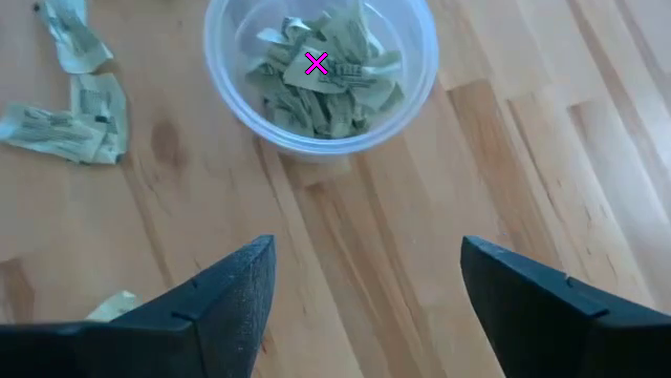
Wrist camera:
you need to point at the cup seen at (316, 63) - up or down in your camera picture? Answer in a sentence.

Move up in the image.

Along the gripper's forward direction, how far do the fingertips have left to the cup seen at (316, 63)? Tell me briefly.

Something like 3.5 inches.

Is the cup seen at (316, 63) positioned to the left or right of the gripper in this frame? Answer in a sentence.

Pretty sure it's left.

